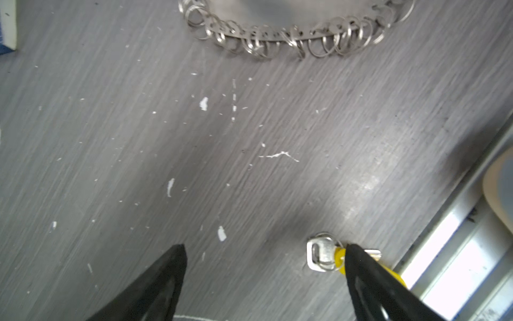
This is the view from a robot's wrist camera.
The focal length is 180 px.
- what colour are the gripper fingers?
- black
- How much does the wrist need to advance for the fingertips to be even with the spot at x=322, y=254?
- 2.8 cm
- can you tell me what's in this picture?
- a robot gripper is over a scuffed wood-grain surface, with a row of curly metal wire along the top and some pale items at the right edge.
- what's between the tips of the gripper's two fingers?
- a small metal piece with a yellow part is between the fingertips.
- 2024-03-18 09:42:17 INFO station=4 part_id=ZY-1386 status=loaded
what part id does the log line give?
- ZY-1386
